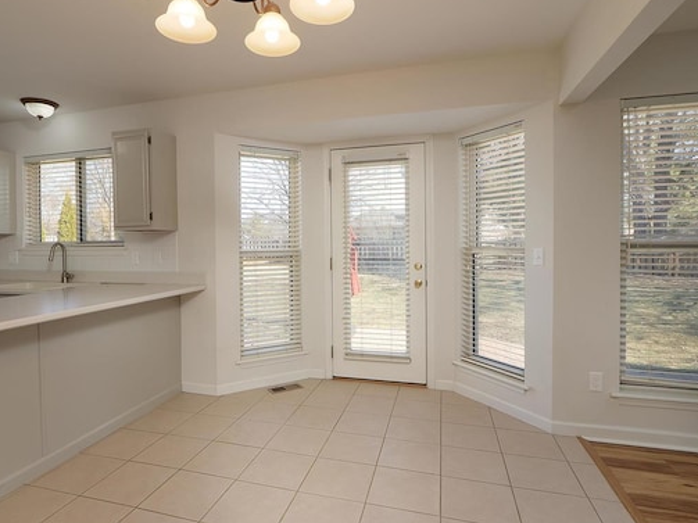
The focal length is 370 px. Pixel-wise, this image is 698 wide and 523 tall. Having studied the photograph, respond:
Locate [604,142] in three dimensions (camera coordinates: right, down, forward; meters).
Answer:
(1.64, -0.77, 2.49)

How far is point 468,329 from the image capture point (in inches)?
126

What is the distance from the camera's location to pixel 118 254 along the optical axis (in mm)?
3377

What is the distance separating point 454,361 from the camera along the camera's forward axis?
3298 millimetres

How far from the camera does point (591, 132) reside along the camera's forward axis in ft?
8.19

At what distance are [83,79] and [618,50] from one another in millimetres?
3461

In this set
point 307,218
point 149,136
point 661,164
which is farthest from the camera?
point 307,218

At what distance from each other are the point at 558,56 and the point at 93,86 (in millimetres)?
3446

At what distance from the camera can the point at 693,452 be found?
244 cm

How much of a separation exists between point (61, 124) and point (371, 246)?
323 centimetres

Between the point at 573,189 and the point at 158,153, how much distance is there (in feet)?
10.2

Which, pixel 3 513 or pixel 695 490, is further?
pixel 695 490

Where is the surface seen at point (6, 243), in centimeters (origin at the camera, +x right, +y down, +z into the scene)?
(-360, -19, 374)

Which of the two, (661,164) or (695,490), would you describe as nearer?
(695,490)

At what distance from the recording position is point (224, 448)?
2347 mm

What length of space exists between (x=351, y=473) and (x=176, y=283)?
214 centimetres

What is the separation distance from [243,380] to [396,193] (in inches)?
84.2

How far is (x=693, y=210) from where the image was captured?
8.01ft

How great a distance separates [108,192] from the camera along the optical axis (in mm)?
3462

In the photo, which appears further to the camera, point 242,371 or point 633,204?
point 242,371

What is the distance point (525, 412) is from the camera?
9.10ft

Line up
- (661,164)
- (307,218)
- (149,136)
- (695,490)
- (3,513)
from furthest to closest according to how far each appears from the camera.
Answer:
1. (307,218)
2. (149,136)
3. (661,164)
4. (695,490)
5. (3,513)

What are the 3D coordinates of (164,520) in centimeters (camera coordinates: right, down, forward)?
(-86, 121, 173)
